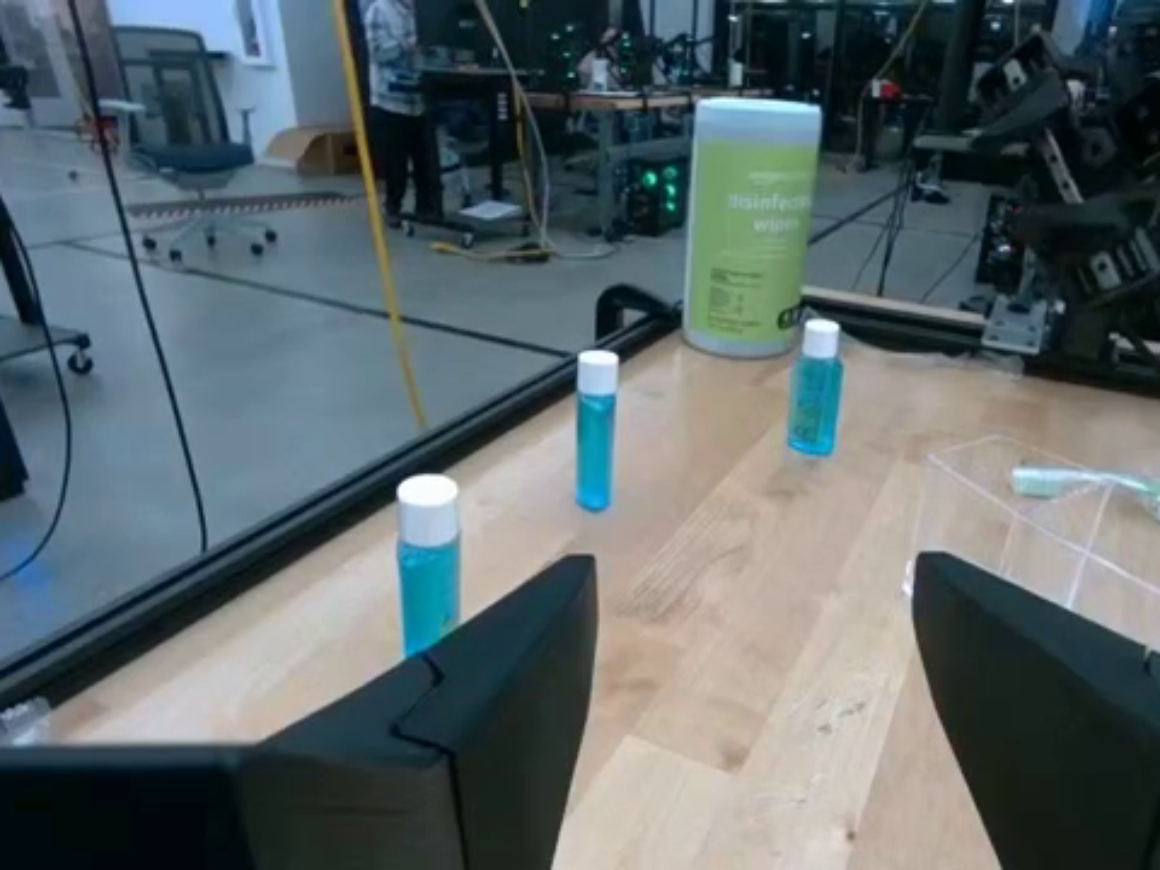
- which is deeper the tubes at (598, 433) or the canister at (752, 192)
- The canister sits farther back.
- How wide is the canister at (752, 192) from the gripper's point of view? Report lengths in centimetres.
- My estimate is 11 centimetres.
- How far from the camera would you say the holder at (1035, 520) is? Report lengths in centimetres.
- The camera is 49 centimetres from the holder at (1035, 520).
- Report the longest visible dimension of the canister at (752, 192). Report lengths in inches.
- Somewhere around 8 inches.
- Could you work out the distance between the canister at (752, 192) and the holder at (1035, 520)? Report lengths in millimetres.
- 341 millimetres
